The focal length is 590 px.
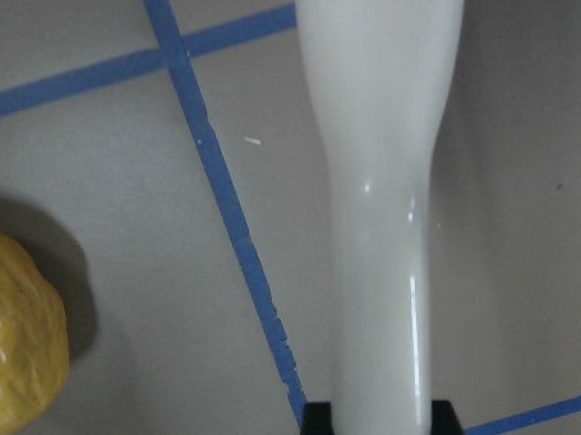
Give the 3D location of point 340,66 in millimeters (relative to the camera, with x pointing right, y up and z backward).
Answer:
(12, 36, -142)

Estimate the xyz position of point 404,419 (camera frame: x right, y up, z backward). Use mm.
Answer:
(27, -49, -141)

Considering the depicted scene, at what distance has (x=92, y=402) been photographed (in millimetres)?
307

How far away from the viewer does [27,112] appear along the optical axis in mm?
259

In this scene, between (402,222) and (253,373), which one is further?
(253,373)

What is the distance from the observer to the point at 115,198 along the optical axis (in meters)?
0.27

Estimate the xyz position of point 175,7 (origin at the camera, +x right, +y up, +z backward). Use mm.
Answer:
(-46, 86, -246)

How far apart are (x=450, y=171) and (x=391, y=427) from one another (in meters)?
0.16

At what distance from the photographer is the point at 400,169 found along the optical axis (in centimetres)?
14.2

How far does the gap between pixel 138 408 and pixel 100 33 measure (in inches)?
7.22

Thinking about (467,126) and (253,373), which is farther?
(253,373)

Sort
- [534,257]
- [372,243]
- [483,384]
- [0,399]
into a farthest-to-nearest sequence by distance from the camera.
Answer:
[483,384]
[534,257]
[0,399]
[372,243]

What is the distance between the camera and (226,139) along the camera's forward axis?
0.867ft

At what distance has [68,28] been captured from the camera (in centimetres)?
24.9

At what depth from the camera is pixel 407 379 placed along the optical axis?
0.14 metres

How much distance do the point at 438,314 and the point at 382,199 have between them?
6.69 inches

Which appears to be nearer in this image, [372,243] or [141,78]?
[372,243]

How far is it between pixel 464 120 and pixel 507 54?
34 millimetres

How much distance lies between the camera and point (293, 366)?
0.994 ft

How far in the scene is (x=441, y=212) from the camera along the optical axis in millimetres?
277

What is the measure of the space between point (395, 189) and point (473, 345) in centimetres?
18.8

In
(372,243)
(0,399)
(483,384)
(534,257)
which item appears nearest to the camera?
(372,243)

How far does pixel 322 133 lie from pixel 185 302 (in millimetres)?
162
